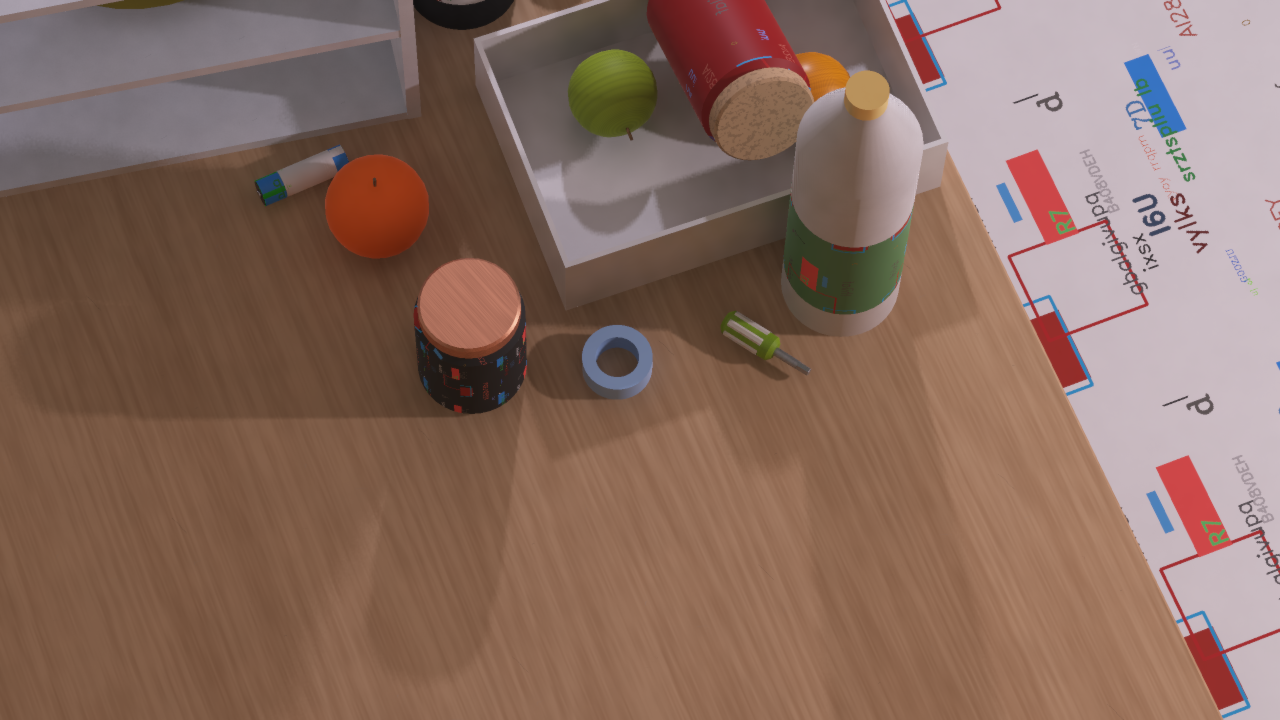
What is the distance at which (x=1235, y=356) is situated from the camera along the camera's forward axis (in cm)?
371.0

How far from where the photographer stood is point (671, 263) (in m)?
3.036

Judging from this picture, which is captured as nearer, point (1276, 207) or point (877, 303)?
point (877, 303)

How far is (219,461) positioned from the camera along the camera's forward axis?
2991 millimetres

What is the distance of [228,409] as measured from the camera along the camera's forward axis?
3.008m

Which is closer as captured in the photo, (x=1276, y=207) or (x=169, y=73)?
(x=169, y=73)

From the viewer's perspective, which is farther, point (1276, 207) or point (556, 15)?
point (1276, 207)

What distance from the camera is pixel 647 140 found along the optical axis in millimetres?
3098

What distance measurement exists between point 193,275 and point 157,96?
14.8 cm

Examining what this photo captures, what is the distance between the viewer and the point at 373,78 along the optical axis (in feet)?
10.194

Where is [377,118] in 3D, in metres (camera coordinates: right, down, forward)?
(-0.198, -0.182, 3.094)

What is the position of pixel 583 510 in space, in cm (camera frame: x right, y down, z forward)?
(-4.1, 10.9, 298.0)

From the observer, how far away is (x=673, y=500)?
117.49 inches

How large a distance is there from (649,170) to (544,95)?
0.101 meters

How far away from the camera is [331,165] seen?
10.064 feet

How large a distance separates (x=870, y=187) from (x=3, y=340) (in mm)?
669

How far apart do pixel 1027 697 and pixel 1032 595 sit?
3.06 inches
